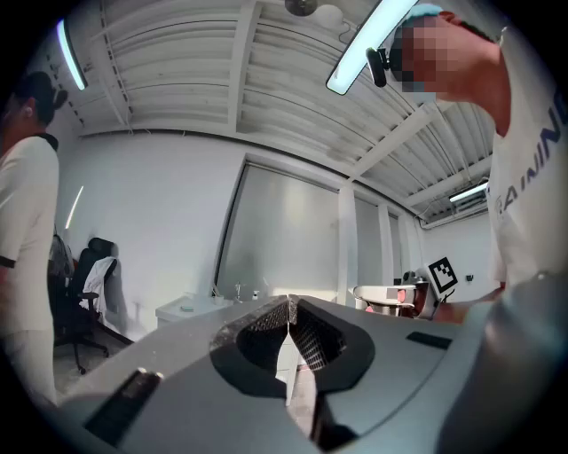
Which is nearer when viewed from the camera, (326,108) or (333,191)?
(326,108)

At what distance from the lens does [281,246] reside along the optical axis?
5.141 feet

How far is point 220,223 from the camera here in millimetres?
1261

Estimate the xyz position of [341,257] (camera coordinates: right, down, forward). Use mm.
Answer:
(767, 413, 1739)

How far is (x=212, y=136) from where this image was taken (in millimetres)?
1488

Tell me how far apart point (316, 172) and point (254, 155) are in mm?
896

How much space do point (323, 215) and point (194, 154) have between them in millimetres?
1892

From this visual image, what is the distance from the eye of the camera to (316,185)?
1.975 metres

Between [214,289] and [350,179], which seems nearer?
[214,289]

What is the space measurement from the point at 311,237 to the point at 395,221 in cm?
222.6

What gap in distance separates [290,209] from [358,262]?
1265 millimetres

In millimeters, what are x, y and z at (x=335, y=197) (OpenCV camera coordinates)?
(810, -488, 2044)

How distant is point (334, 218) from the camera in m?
1.916

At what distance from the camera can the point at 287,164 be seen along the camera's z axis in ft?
5.648

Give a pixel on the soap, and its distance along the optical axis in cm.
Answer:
(185,308), 74.8 cm

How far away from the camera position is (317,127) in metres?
1.417

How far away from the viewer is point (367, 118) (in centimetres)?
114.2
